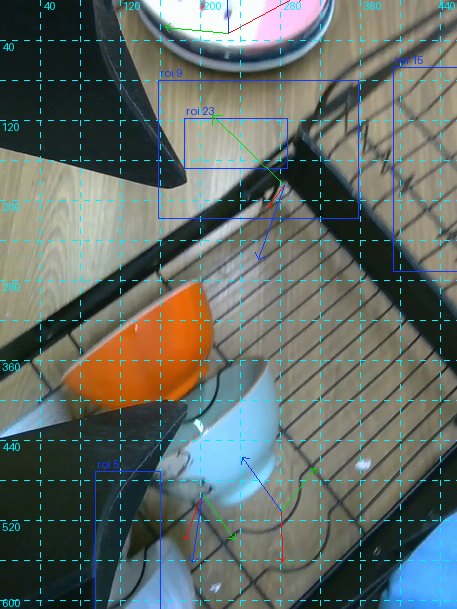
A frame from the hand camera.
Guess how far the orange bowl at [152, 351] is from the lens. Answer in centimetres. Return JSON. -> {"estimate_cm": 22.3}
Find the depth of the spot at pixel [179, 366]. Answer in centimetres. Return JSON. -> {"estimate_cm": 23.6}
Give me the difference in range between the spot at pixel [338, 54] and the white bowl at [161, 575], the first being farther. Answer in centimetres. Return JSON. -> {"estimate_cm": 20.0}
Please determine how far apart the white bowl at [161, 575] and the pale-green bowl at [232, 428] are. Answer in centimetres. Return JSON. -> {"estimate_cm": 9.9}
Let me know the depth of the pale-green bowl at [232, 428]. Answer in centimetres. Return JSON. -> {"estimate_cm": 21.0}
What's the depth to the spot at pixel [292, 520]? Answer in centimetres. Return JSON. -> {"estimate_cm": 31.3}
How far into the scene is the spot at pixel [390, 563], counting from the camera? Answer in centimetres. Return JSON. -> {"estimate_cm": 24.6}
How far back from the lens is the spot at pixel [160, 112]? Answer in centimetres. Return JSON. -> {"estimate_cm": 38.6}
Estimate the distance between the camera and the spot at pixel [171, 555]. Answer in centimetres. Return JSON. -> {"estimate_cm": 23.6}
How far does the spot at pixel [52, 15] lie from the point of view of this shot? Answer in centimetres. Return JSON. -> {"estimate_cm": 6.3}
